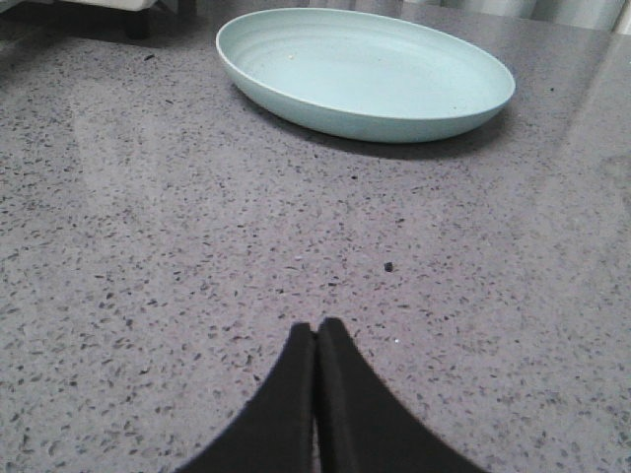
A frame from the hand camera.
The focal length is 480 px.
What's the camera's distance to the plate @ (365, 74) in cm? Round it. Don't use digits.
thirty-six centimetres
What's the camera's distance to the surface at (226, 232) in cm? Round it. Don't use digits.
twenty-one centimetres
What's the camera's distance to the surface at (25, 354) in cm? Round it. Don't use digits.
fifteen centimetres
What's the camera's distance to the surface at (337, 453) in cm? Round it. Don't use digits.
six centimetres
What's the camera's distance to the surface at (430, 419) in cm? Round it. Don't use digits.
fifteen centimetres
What's the camera's distance to the surface at (406, 260) in cm? Round it. Don't use digits.
twenty-one centimetres
Please give distance of the plate @ (365, 74) from the surface at (25, 354). [cm] Round it. Don't use digits.
twenty-nine centimetres
